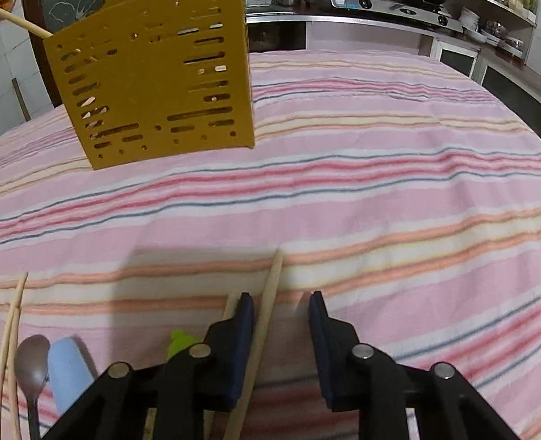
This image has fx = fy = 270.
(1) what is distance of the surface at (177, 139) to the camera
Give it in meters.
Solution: Around 0.197 m
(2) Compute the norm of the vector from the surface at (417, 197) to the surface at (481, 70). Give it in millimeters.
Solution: Around 1381 mm
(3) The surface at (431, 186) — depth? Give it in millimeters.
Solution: Around 165 mm
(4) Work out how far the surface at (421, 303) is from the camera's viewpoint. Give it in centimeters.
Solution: Around 11.6 cm
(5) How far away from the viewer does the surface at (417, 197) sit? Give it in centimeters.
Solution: Around 15.9 cm
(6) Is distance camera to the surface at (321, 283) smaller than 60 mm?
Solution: No
